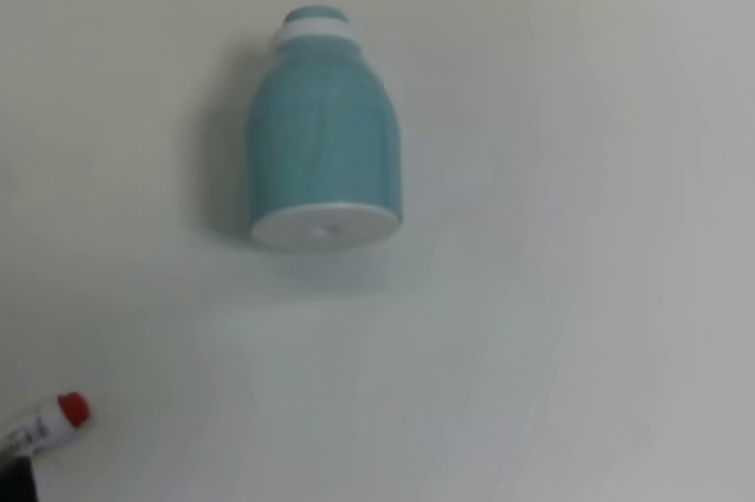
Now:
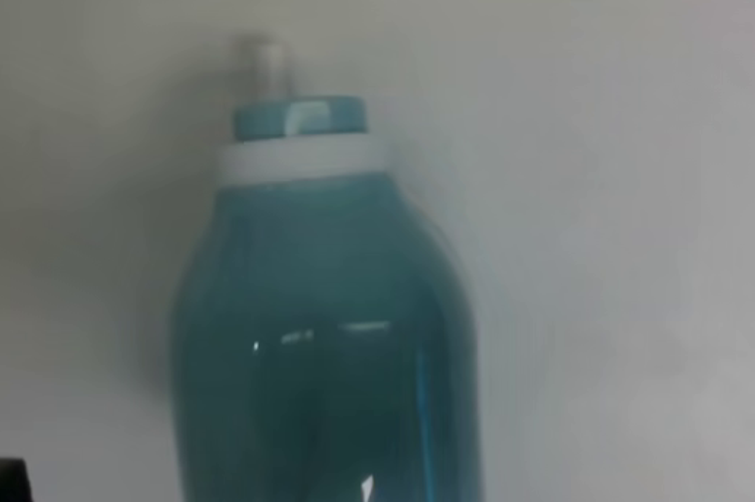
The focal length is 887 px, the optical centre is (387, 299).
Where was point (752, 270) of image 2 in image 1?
[565, 186]
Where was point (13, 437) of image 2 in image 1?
[129, 252]
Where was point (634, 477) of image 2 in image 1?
[502, 299]
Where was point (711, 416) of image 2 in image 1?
[545, 265]
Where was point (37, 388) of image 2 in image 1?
[147, 224]
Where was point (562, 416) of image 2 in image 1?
[460, 261]
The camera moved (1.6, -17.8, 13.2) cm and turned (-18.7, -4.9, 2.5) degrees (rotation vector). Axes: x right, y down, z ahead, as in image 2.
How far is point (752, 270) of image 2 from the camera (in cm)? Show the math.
Match in image 1: (565, 186)
Lens distortion: small
With the camera's turn undone = (565, 186) rotated by (18.7, 4.9, -2.5) degrees = (657, -150)
Disparity in y = -150 − 270 = -420 px
Pixels from centre = -150 − 299 = -449 px
Depth = (focal length × move down − pixels from centre × move ahead) ÷ disparity = (887 × (-17.8) − (-449) × 13.2) ÷ (-420) = (-15788.6 − (-5926.8)) ÷ (-420) = -9861.8 ÷ (-420) = 23.5 cm
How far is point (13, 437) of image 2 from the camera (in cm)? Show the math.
Match in image 1: (129, 252)
Lens distortion: small
With the camera's turn undone = (129, 252) rotated by (18.7, 4.9, -2.5) degrees = (186, -39)
Disparity in y = -39 − 437 = -476 px
Pixels from centre = -39 − 299 = -338 px
Depth = (focal length × move down − pixels from centre × move ahead) ÷ disparity = (887 × (-17.8) − (-338) × 13.2) ÷ (-476) = (-15788.6 − (-4461.6)) ÷ (-476) = -11327 ÷ (-476) = 23.8 cm
